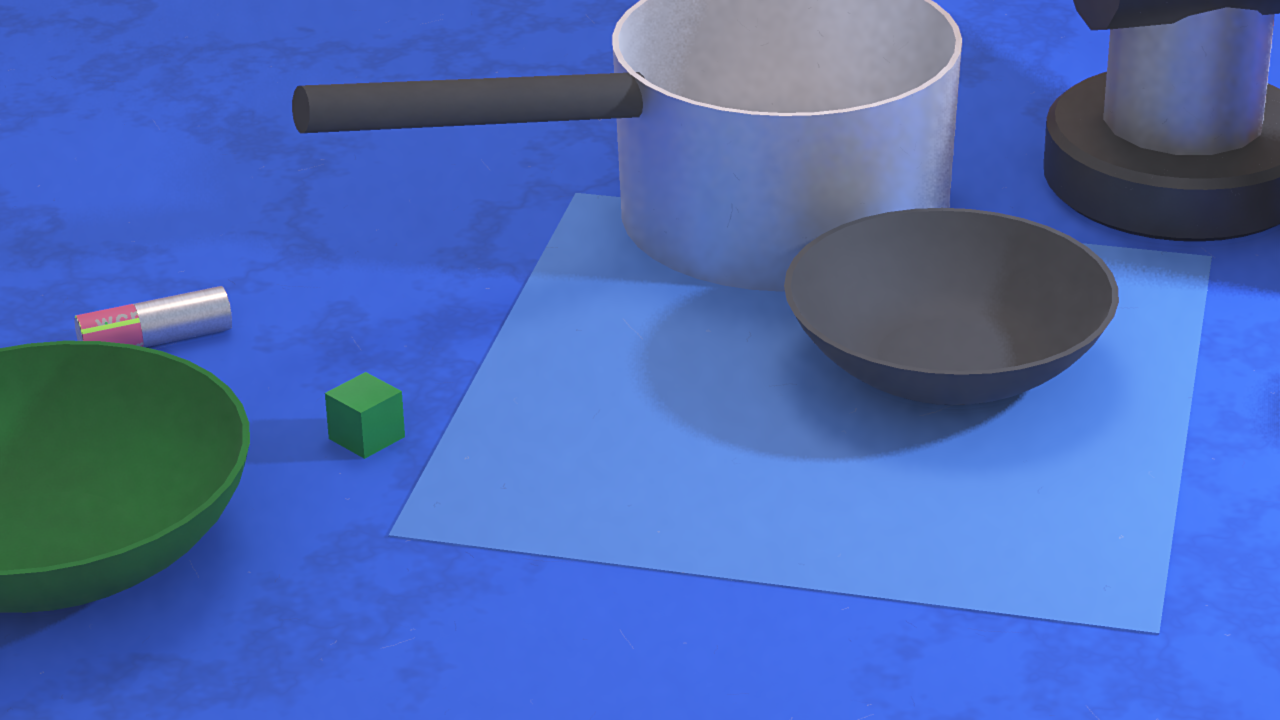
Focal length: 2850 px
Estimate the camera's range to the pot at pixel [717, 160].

1.33m

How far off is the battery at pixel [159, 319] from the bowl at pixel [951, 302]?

0.37m

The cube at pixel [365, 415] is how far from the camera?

1.24m

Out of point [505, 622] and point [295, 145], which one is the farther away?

Point [295, 145]

